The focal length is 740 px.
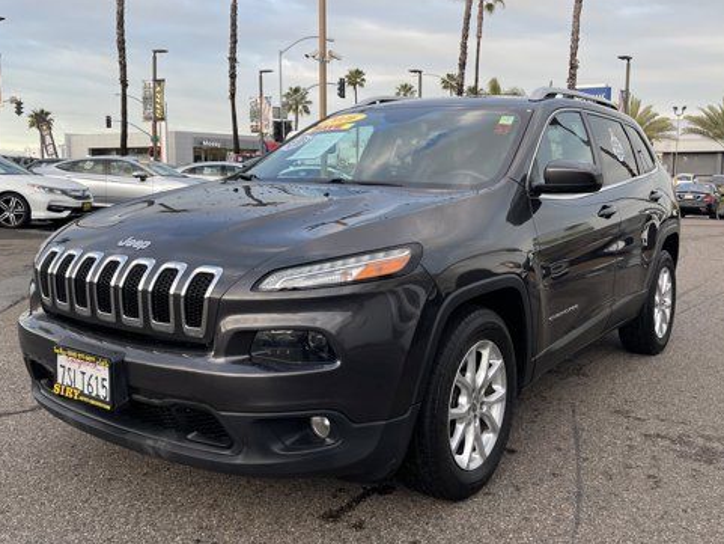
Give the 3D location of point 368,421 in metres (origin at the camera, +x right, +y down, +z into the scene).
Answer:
(0.02, 0.52, 2.59)

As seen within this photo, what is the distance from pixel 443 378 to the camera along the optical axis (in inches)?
111

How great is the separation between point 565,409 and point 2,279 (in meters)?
6.65

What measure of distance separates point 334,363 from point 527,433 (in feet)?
5.75

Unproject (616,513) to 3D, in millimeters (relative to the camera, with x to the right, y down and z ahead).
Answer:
(1033, 977, 3023)

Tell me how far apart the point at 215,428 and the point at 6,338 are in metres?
3.83

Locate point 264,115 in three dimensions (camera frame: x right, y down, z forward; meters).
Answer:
(-5.83, -9.34, 43.83)

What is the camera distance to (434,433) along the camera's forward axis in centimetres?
282

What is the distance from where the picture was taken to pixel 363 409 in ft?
8.45

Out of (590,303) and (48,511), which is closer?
(48,511)

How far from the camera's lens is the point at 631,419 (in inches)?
162

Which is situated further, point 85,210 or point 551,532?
point 85,210

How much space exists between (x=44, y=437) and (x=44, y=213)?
426 inches

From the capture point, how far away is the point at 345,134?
4281 millimetres

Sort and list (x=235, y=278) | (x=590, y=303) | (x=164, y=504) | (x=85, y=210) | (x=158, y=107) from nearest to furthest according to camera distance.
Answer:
(x=235, y=278)
(x=164, y=504)
(x=590, y=303)
(x=85, y=210)
(x=158, y=107)

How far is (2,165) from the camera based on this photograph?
14.2 metres

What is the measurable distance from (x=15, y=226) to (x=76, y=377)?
1200 centimetres

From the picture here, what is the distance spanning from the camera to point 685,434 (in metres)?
3.90

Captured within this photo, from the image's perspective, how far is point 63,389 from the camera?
116 inches

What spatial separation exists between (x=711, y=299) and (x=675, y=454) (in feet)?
15.8

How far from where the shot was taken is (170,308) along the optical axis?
2608 mm

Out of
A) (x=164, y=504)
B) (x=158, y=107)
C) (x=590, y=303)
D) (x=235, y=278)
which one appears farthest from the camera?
(x=158, y=107)

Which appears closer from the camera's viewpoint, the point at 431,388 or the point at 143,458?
the point at 431,388
